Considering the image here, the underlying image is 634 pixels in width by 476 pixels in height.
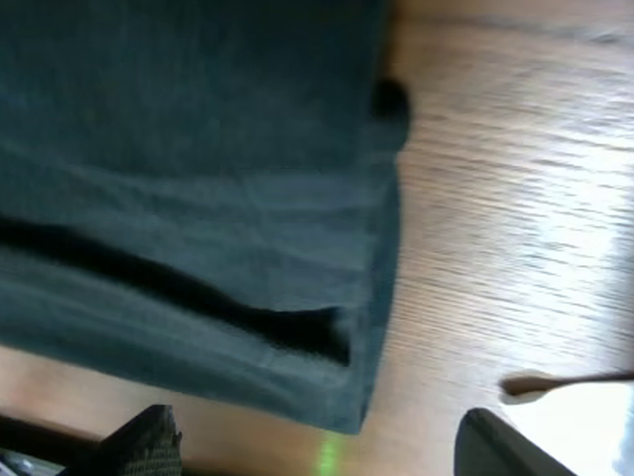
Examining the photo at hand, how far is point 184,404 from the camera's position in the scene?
0.850 feet

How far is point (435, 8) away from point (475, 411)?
7.3cm

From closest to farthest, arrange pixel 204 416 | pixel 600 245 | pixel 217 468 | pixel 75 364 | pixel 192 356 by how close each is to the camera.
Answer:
pixel 600 245, pixel 192 356, pixel 75 364, pixel 204 416, pixel 217 468

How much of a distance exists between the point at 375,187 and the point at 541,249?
46 mm

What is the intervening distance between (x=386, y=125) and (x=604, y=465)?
16.9cm

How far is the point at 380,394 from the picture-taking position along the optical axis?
0.203 meters

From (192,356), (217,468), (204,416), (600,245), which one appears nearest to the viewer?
(600,245)

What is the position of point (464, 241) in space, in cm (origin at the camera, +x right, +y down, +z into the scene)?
(3.8, 0.1, 13.3)

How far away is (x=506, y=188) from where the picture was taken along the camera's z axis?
11.9 centimetres

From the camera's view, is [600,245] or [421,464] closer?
[600,245]

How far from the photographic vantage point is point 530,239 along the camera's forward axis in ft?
0.418

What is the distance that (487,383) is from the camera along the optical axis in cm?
17.8

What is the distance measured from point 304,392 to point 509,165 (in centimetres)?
12.2

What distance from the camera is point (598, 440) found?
18.3cm

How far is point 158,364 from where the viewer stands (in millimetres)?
215

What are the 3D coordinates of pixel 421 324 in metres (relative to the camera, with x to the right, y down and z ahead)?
(0.033, 0.028, 0.164)

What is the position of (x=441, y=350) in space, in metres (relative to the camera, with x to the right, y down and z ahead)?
(0.042, 0.038, 0.171)

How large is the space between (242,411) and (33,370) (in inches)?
4.93

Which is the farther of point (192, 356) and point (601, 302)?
point (192, 356)

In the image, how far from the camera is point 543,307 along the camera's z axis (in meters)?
0.144

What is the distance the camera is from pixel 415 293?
0.504 feet

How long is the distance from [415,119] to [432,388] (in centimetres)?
11.5

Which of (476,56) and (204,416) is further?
(204,416)
